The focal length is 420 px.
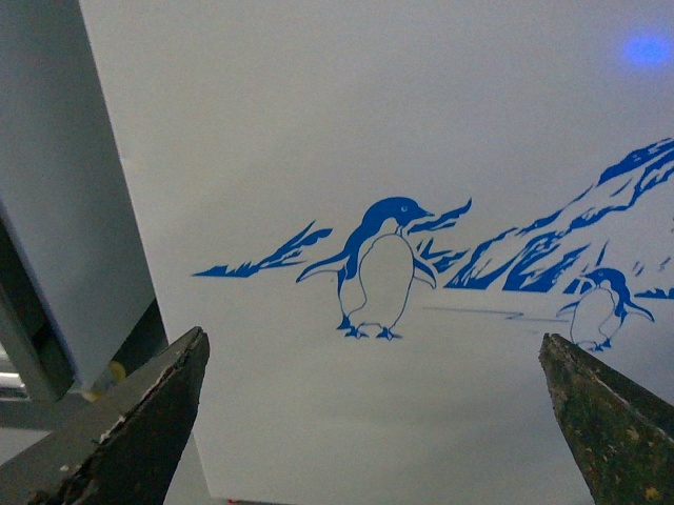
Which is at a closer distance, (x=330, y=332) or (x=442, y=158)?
(x=442, y=158)

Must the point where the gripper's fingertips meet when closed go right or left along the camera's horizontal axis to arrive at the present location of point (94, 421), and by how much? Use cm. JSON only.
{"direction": "left", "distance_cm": 4.8}

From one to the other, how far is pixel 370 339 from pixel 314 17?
0.22 metres

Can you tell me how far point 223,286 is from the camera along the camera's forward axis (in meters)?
0.31

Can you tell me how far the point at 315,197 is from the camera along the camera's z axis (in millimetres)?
268

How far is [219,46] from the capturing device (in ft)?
0.73

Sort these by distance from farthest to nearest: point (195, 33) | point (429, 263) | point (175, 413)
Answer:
1. point (429, 263)
2. point (195, 33)
3. point (175, 413)

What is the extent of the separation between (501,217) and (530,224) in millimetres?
20

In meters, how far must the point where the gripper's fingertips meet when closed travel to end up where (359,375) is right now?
0.25

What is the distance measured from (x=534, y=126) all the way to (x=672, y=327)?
0.649 ft

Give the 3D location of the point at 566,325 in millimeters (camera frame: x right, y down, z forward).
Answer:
(172, 51, 313)

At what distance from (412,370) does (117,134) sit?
26.8cm

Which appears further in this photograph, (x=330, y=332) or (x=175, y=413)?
(x=330, y=332)

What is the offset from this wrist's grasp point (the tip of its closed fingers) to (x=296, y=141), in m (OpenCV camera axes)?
(-0.033, -0.090, 0.147)

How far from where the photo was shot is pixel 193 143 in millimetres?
256

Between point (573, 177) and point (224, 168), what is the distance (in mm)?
217

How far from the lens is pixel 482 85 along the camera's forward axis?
23.1 cm

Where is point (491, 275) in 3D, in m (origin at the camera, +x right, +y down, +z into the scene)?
(0.109, 0.012, 0.295)

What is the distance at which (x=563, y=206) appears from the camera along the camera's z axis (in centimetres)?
27.0

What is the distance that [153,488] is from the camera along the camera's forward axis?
3.07 inches

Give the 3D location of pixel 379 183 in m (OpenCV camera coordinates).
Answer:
(0.027, -0.047, 0.263)

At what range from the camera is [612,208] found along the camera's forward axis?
0.881 ft

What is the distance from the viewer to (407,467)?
39.4 centimetres

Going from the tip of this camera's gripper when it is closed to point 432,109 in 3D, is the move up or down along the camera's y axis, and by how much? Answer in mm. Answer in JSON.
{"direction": "up", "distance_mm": 105}

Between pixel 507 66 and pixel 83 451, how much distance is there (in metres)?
0.25

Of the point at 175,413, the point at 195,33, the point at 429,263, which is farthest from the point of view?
the point at 429,263

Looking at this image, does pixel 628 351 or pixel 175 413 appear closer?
pixel 175 413
